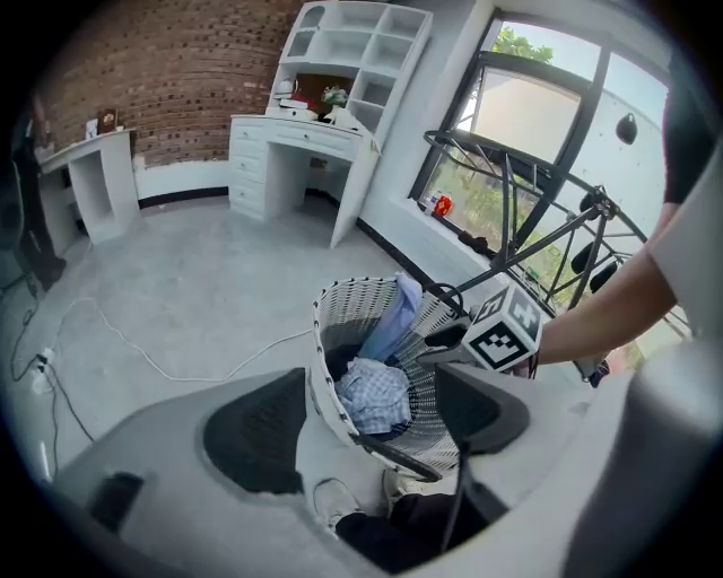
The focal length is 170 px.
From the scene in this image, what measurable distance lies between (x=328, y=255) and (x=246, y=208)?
800mm

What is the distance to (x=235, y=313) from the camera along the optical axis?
1.981 ft

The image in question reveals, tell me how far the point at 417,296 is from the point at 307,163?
161.1 centimetres

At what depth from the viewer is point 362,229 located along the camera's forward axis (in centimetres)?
159.2

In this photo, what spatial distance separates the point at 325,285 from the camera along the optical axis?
906 mm

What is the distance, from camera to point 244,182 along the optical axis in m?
0.99

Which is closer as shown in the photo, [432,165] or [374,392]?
[374,392]

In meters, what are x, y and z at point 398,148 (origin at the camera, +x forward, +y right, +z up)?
(1.116, 0.237, 1.055)

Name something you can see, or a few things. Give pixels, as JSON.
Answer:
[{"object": "dark metal drying rack", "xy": [510, 191]}]

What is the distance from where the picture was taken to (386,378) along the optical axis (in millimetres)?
516

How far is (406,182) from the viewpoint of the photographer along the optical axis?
1276mm

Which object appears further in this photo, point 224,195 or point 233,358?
point 224,195

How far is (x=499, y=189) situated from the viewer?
0.97 m

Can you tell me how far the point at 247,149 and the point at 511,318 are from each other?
4.971 feet

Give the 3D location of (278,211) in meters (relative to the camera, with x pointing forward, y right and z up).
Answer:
(1.282, -0.751, 0.607)

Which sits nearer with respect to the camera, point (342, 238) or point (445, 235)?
point (445, 235)

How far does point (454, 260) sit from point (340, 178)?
4.924ft

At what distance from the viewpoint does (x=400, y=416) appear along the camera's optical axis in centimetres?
44.3
